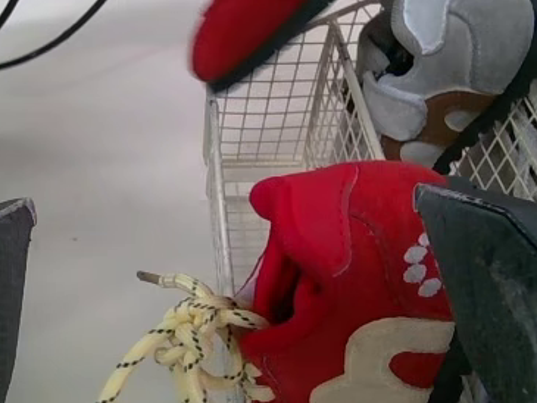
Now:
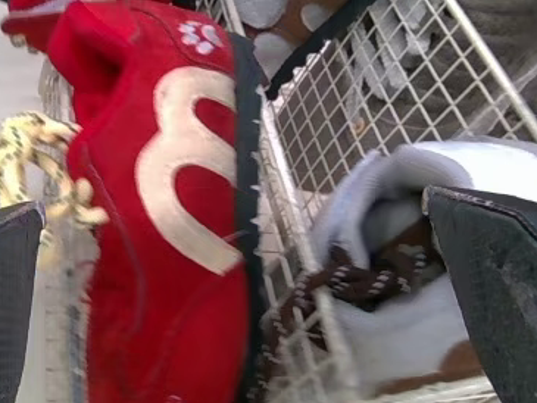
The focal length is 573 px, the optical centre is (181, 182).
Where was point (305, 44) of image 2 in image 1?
[456, 143]
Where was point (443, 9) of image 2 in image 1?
out of view
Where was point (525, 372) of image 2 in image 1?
on the gripper
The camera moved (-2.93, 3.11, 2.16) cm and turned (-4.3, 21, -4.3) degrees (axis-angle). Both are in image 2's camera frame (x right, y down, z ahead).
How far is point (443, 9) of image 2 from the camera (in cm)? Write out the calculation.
Match in image 1: out of view, so can't triangulate
Depth ~ 22.9 cm
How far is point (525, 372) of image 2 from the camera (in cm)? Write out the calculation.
Match in image 1: it moves with the camera, so can't triangulate
Depth ~ 7.3 cm
